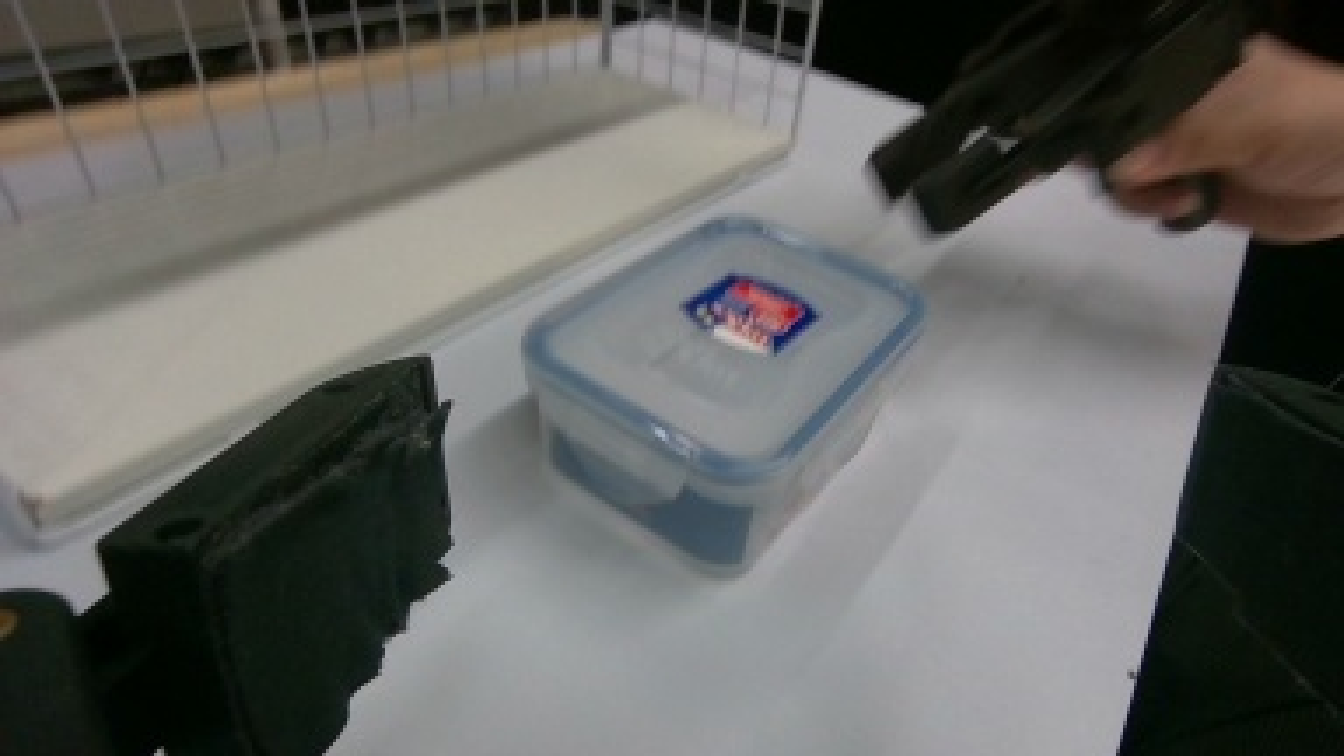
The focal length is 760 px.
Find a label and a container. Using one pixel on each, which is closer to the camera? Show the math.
Label: at (743, 309), depth ≈ 24.5 cm
Container: at (712, 365), depth ≈ 22.1 cm
Compare the depths: 22.1 < 24.5
Closer: container
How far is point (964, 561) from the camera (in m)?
0.242
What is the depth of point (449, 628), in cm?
20.2
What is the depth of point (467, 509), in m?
0.233
